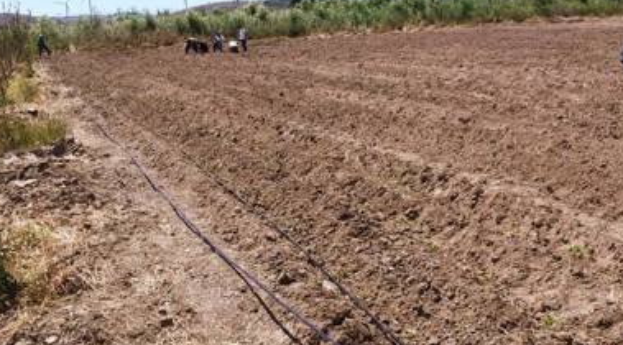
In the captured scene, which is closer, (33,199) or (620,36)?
(33,199)

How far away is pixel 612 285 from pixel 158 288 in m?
3.10

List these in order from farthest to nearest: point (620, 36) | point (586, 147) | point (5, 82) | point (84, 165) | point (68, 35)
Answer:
1. point (68, 35)
2. point (620, 36)
3. point (5, 82)
4. point (84, 165)
5. point (586, 147)

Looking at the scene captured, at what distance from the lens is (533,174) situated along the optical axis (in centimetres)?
721

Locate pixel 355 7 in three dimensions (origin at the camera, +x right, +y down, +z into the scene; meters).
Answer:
(2.32, -8.62, 40.78)

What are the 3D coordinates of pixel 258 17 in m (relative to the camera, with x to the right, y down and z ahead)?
(-2.79, -8.24, 41.52)

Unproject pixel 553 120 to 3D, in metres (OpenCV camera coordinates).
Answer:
(2.81, -0.60, 9.03)

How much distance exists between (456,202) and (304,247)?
1.47 meters

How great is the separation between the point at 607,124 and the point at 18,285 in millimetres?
6208

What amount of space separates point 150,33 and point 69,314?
36981mm

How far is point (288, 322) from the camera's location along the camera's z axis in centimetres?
494

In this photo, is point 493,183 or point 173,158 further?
point 173,158

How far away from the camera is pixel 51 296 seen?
5.58 metres

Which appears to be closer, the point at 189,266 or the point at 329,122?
the point at 189,266

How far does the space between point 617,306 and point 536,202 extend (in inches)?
74.2

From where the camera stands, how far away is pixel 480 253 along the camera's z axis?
18.8ft

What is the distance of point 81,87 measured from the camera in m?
19.9

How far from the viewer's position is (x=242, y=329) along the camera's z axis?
4933 mm

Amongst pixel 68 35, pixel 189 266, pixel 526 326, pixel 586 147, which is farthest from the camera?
pixel 68 35

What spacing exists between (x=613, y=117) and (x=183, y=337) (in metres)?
6.06

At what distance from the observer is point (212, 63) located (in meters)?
23.4

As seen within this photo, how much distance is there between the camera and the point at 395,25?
35.6 meters

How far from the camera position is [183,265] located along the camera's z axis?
6134mm
